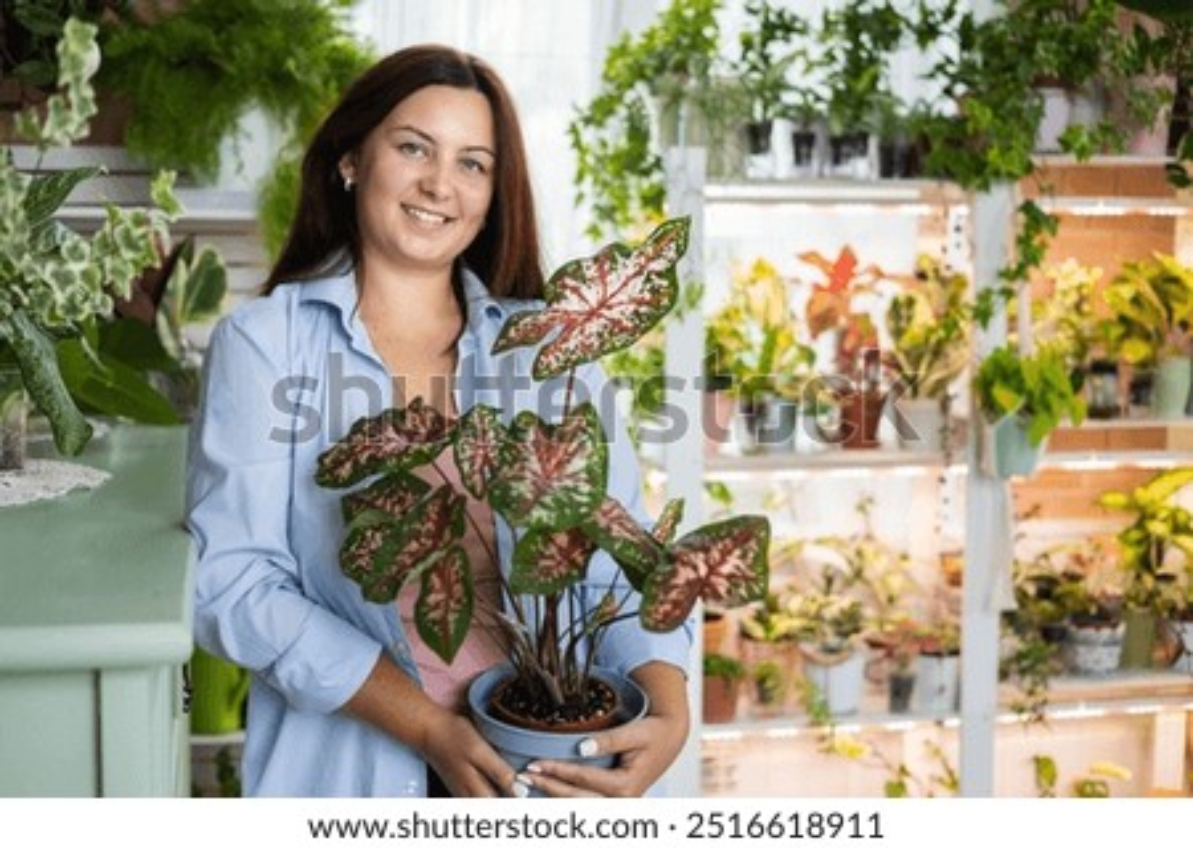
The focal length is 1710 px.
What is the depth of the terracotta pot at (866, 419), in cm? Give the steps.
Edges: (863, 391), (863, 449)
Physical size ~ 11.7 cm
Size in pixels = 449 - 391 = 58 px
Depth = focal length * physical size / size in pixels = 1710 * 11.7 / 58 = 344.9 cm
